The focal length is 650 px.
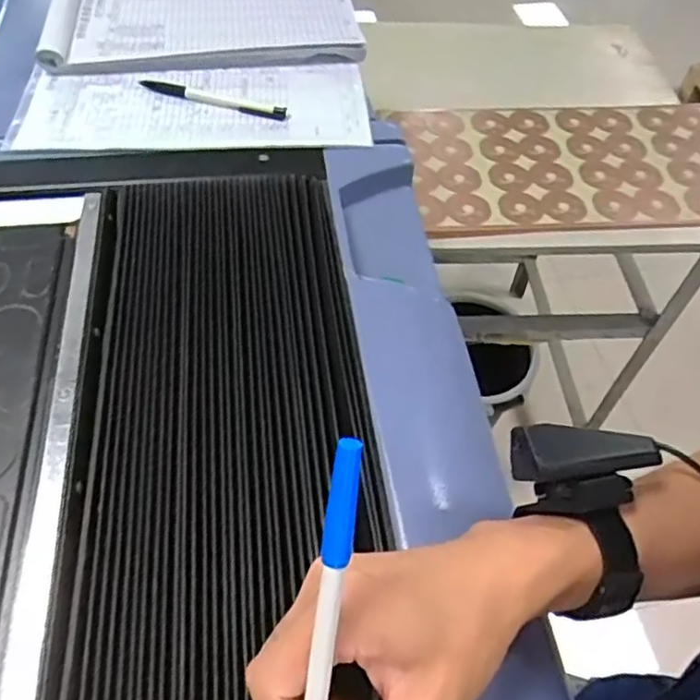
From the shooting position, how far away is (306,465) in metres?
0.38

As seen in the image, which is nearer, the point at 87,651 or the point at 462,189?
the point at 87,651

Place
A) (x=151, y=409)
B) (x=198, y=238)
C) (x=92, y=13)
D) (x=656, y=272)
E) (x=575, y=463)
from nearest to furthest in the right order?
(x=575, y=463) < (x=151, y=409) < (x=198, y=238) < (x=92, y=13) < (x=656, y=272)

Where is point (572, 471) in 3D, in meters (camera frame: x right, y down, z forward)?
(0.109, 0.059, 0.323)

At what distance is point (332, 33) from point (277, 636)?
0.54 metres

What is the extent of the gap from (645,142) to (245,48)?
0.60 meters

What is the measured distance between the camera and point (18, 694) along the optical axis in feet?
1.02

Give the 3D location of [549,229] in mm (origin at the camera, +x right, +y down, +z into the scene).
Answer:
(250, -151, 801)

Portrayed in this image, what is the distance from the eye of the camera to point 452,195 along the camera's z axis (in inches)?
32.29

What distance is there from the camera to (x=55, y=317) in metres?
0.43

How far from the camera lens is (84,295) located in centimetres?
44.2

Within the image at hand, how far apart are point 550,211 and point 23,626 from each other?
2.336ft

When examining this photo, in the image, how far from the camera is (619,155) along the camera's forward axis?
88.3 cm

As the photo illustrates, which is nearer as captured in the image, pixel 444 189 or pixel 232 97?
pixel 232 97

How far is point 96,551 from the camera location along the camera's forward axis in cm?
35.1

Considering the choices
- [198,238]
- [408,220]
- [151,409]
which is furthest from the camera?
[408,220]

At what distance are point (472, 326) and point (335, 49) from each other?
0.48m

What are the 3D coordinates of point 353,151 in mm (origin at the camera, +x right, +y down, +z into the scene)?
(3, -167, 536)

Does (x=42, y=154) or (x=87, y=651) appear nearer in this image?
(x=87, y=651)

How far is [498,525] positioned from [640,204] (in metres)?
0.66

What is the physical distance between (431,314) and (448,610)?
23.2 cm

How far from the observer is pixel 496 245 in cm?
79.3

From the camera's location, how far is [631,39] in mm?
1040
